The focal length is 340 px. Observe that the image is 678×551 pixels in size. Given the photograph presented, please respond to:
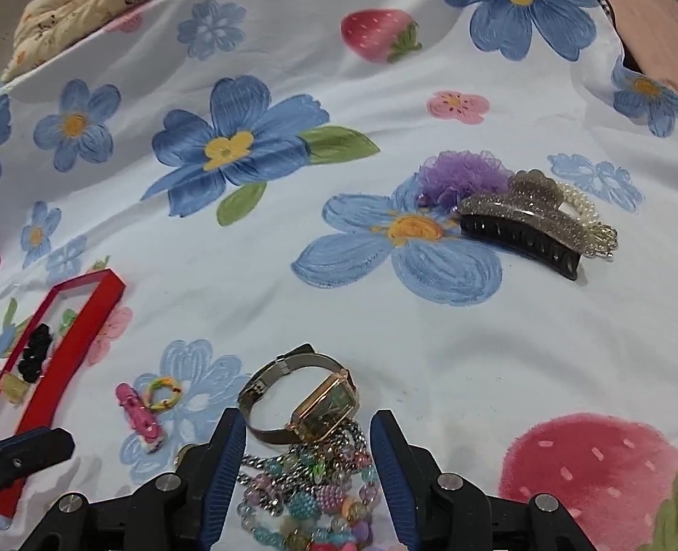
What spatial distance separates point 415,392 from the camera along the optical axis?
16.3cm

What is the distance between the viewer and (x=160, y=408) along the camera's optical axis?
0.20 metres

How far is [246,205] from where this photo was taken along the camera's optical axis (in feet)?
1.12

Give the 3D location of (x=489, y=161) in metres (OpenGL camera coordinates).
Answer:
(0.120, 0.094, -0.245)

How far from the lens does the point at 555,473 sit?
11.0 centimetres

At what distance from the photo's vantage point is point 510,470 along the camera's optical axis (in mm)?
117

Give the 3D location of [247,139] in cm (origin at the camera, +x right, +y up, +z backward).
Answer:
(-12.4, 19.7, -44.8)

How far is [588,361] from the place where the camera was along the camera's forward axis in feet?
0.47

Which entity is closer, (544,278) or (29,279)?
(544,278)

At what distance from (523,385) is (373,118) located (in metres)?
0.36

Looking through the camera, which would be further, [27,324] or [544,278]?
[27,324]

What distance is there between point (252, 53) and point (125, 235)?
0.33 meters

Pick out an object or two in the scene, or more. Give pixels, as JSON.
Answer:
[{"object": "beaded chain", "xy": [319, 497]}]

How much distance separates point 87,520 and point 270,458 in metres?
0.12

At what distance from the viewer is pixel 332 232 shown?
0.28 metres

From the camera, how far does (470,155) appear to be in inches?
10.07

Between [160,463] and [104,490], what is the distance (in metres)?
0.06

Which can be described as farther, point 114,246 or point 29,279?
point 29,279
